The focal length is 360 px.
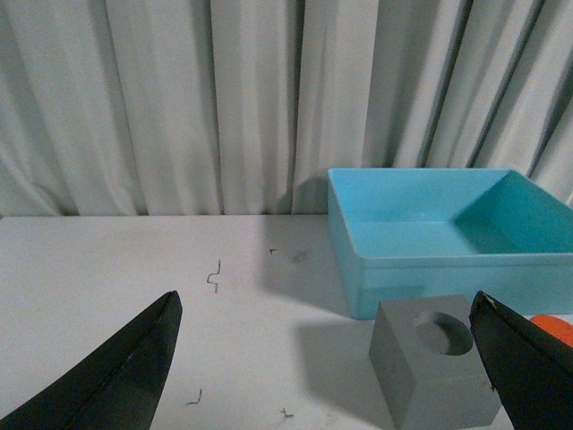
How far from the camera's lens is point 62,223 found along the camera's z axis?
60.7 centimetres

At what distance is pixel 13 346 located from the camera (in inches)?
15.59

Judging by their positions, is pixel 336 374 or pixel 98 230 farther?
pixel 98 230

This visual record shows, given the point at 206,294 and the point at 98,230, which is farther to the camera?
the point at 98,230

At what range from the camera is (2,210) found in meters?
0.613

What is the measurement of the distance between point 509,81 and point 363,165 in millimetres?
249

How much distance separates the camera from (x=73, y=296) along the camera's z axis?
18.22 inches

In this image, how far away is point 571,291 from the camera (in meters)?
0.412

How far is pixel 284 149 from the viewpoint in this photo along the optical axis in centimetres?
56.7

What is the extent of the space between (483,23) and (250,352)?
1.699 ft

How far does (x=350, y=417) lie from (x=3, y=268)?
1.674ft

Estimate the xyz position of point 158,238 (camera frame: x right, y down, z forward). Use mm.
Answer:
(-205, 30, 573)

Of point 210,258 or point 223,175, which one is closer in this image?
point 210,258

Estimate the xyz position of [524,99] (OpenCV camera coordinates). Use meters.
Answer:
(0.363, -0.183, 0.540)

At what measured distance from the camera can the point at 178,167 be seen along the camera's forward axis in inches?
22.62

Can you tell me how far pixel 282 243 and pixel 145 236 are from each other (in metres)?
0.222

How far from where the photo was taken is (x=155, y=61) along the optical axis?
1.557 feet
